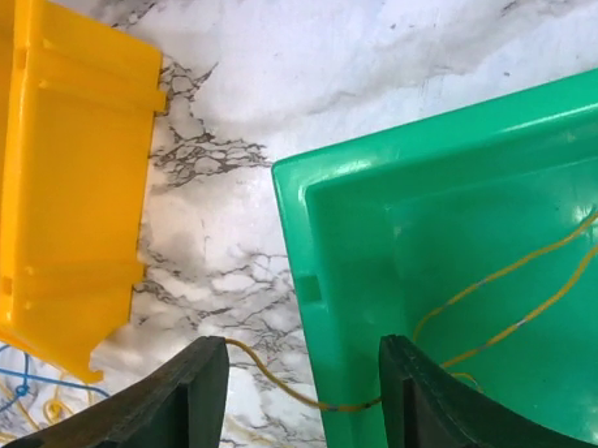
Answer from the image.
Query: am I lined up on the green bin at x=489, y=136 to within 30 mm
Result: no
Query: Tell me whether the jaws would still fall short of the green bin at x=489, y=136 once pushed 9 mm along their axis.
Result: yes
